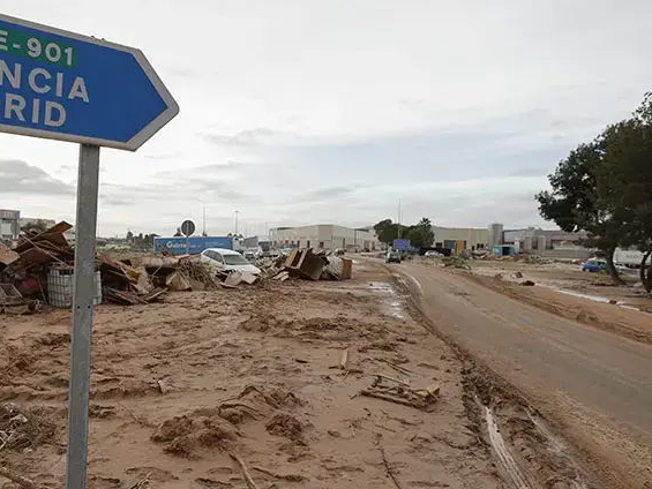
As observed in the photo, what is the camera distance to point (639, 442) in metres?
5.84

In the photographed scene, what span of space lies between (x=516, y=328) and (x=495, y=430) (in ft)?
26.1

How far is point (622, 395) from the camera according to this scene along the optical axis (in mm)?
7694

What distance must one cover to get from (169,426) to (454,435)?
2771 mm

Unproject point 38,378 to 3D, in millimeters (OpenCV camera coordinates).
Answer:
(-3803, 1787, 6595)

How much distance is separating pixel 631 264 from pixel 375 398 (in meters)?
50.9

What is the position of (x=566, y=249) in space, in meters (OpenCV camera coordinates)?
(34.29, 1.03, 86.75)

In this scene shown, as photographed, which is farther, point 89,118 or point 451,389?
point 451,389

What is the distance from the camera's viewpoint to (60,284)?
1319 centimetres

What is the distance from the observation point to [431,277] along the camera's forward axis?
31.2 meters

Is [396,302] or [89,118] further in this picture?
[396,302]

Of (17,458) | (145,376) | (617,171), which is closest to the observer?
(17,458)

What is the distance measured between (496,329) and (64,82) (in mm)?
12312

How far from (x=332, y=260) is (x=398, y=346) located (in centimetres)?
1744

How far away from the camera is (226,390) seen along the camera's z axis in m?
6.41

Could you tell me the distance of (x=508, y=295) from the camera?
2182cm

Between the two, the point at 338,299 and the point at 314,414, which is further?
the point at 338,299

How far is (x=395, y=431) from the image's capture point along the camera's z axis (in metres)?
5.46

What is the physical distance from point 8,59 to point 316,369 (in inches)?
255

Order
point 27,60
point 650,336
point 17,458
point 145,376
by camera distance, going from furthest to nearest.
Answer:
point 650,336
point 145,376
point 17,458
point 27,60

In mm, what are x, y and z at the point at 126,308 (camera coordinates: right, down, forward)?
(-5392, 1733, 13903)

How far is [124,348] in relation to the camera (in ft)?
28.8

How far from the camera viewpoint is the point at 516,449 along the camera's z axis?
537 cm
